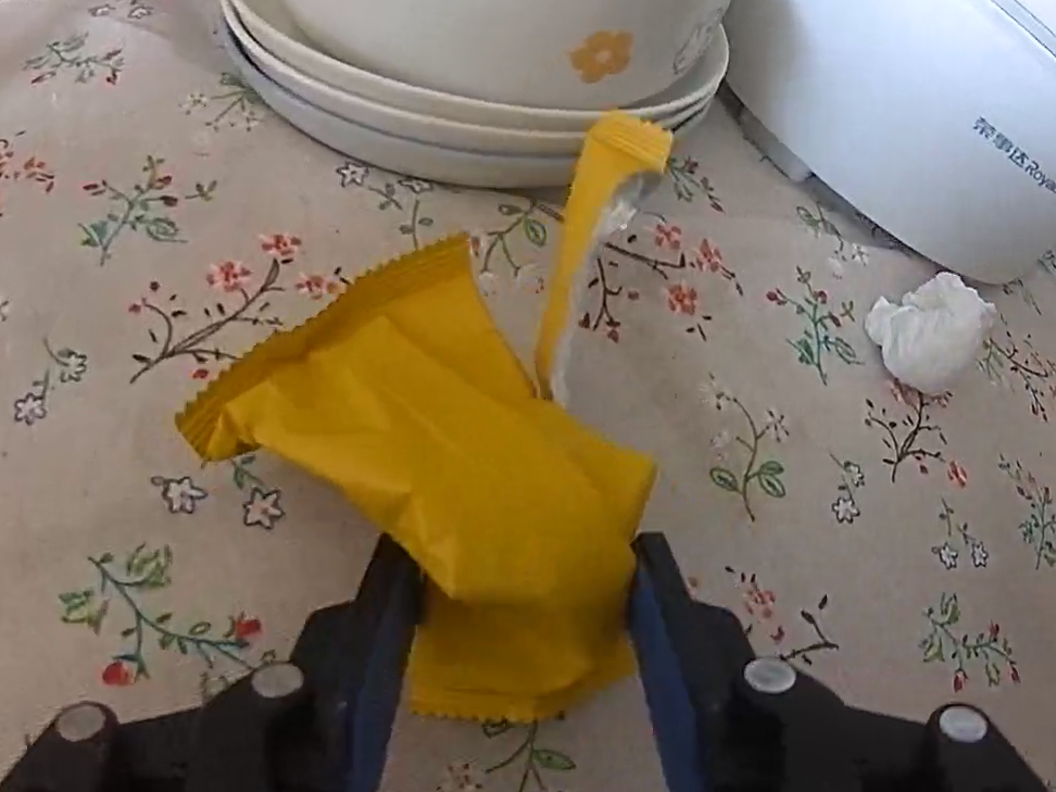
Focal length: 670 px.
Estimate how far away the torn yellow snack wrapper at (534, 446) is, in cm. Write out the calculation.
True size ≈ 7.0 cm
Endpoints: (406, 255), (628, 585)
Size in pixels = √((628 − 406)² + (585 − 255)²) = 398 px
Distance from the camera = focal length × true size / size in pixels = 670 × 7.0 / 398 = 11.8 cm
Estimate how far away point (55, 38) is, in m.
0.185
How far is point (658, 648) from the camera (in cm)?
9.1
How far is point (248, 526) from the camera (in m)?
0.130
